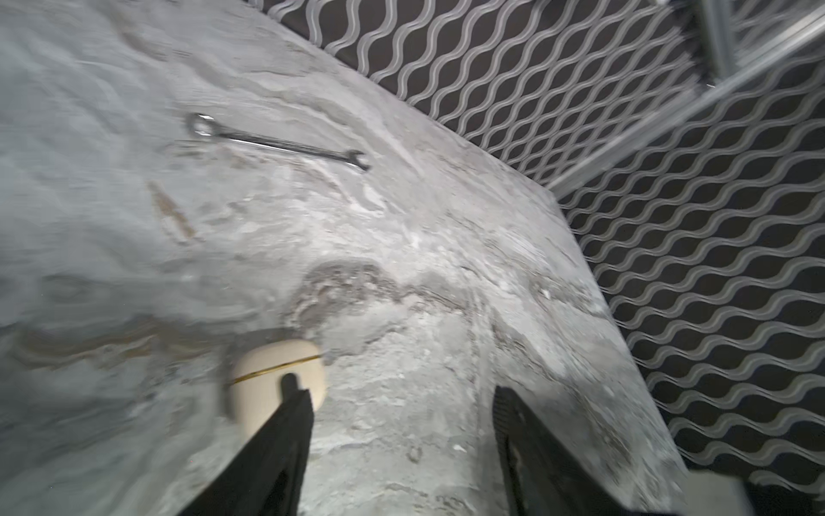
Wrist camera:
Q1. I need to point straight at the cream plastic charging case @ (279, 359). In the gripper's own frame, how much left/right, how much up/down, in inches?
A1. Move the gripper 3.0 in left and 2.1 in down.

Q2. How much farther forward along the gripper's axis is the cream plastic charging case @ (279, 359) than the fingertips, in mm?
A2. It's 68 mm.

